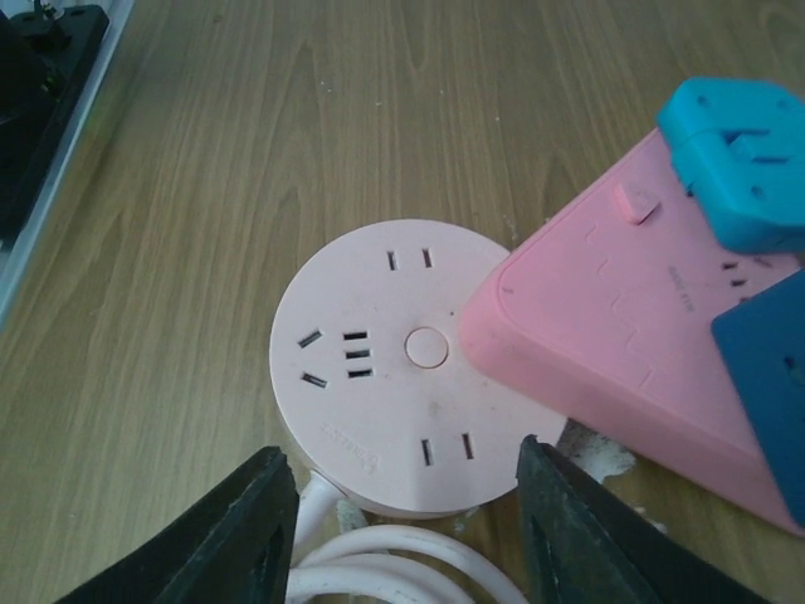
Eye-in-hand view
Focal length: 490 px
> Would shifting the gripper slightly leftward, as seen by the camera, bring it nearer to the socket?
No
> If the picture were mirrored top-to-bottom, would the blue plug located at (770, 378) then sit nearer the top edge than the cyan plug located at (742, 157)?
Yes
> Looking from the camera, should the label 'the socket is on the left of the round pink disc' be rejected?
Yes
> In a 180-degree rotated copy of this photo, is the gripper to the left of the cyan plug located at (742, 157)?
No
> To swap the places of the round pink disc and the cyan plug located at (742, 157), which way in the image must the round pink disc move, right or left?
Right
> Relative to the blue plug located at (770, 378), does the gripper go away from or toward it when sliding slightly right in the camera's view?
Toward
